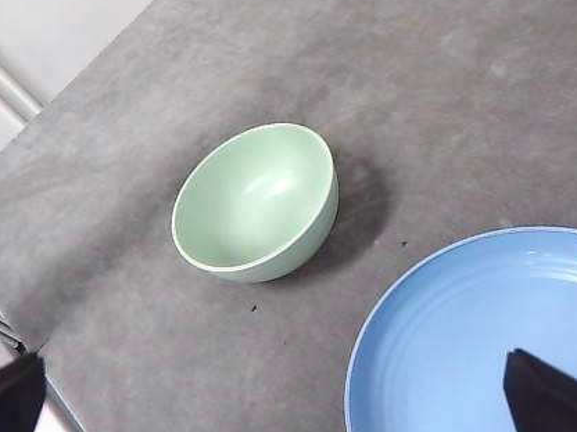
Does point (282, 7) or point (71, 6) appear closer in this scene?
point (282, 7)

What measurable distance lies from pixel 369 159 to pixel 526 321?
192 mm

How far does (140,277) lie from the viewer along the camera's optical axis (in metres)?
0.55

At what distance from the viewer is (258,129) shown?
0.52 meters

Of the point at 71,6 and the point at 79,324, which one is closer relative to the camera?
the point at 79,324

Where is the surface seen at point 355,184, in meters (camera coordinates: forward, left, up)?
(0.503, -0.054, 0.025)

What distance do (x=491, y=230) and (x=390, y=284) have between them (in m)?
0.08

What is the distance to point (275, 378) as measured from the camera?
43.0 cm

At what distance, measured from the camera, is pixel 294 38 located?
0.66 meters

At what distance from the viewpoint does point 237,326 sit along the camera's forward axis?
18.52 inches

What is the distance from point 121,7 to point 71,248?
3.216ft

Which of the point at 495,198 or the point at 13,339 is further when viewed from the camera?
the point at 13,339

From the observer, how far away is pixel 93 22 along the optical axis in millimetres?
1438

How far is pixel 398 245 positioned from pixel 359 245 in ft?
0.10

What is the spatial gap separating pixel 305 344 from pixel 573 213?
19.5 centimetres

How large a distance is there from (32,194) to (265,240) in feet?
1.11

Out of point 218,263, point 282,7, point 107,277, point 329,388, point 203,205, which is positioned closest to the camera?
point 329,388

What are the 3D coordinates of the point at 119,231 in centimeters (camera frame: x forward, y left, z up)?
(60.1, 16.3, -1.5)

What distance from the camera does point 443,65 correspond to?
538 mm

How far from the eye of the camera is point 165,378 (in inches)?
18.56

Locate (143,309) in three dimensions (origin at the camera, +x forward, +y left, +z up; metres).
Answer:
(0.526, 0.123, -0.079)

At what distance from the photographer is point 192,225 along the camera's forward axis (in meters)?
0.51

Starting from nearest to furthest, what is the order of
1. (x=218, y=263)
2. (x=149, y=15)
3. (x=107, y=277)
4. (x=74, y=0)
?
(x=218, y=263) → (x=107, y=277) → (x=149, y=15) → (x=74, y=0)
